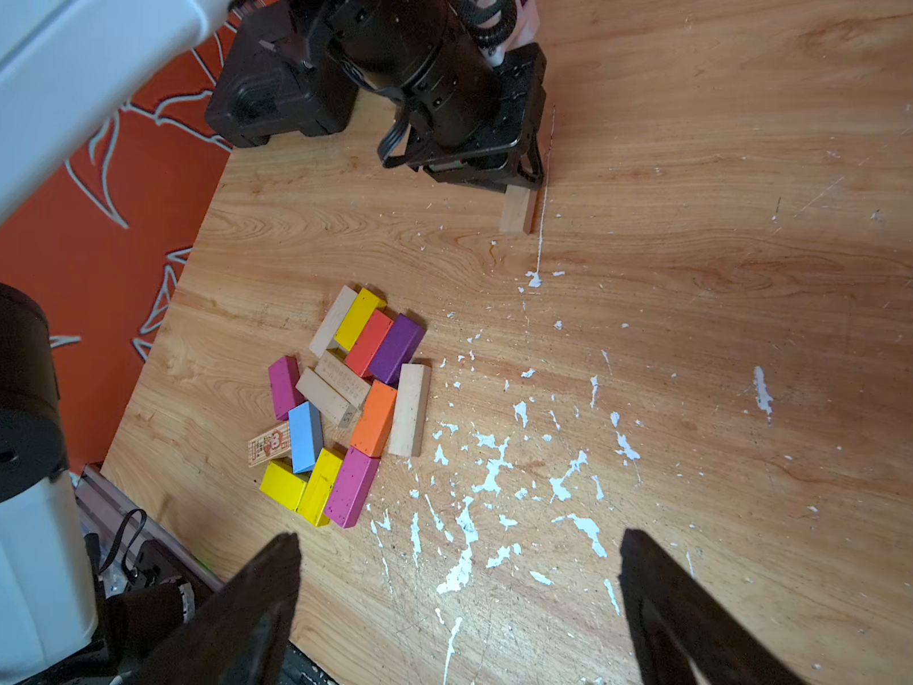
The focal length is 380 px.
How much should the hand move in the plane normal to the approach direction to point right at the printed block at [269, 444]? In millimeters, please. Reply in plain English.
To center the printed block at [269, 444] on the tool axis, the gripper moves 203 millimeters to the left and 187 millimeters down.
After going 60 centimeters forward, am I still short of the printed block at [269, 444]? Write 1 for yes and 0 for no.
0
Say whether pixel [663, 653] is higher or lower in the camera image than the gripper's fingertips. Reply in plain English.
Pixel [663, 653] is lower in the camera image.
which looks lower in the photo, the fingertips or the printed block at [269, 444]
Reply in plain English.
The fingertips are lower in the photo.
